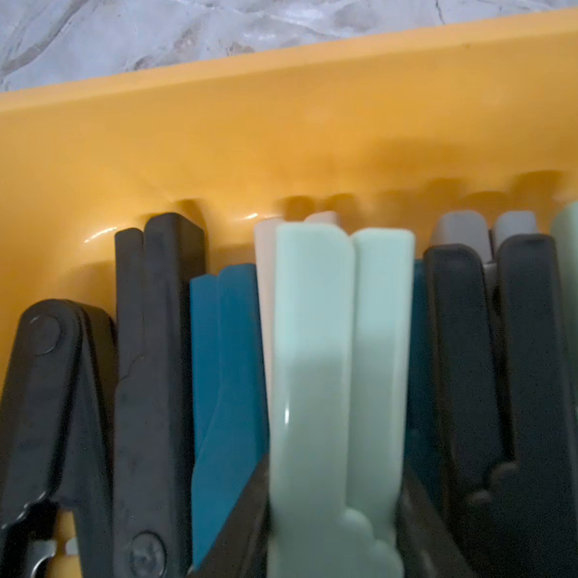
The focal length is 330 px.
How much should the hand move up or down, in its own frame, to line up with the mint green pruning pliers at [327, 347]? Answer in centimeters. Tell me briefly. -> 4.6 cm up in the wrist view.
In this picture, how far from the camera is the mint green pruning pliers at [327, 347]? Answer in centimeters. Answer in a sentence. -> I'd estimate 6.9 cm.
Lateral offset, tool tip to the mint green pruning pliers at [327, 347]? Answer in centimeters. Tell me briefly. -> About 0.2 cm to the left, I think.
